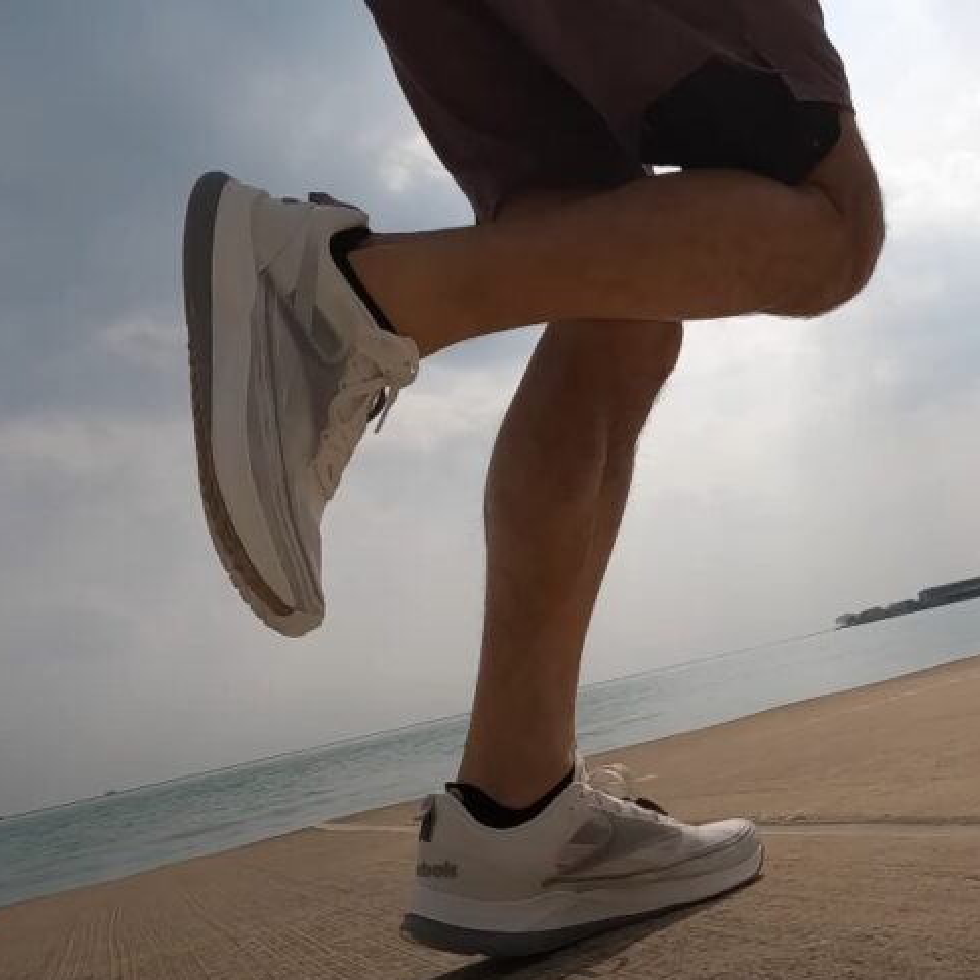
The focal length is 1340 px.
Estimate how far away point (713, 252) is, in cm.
85.0
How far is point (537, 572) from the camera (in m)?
1.006
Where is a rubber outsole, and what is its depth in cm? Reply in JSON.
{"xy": [199, 375], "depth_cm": 85.6}
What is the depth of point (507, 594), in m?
1.011
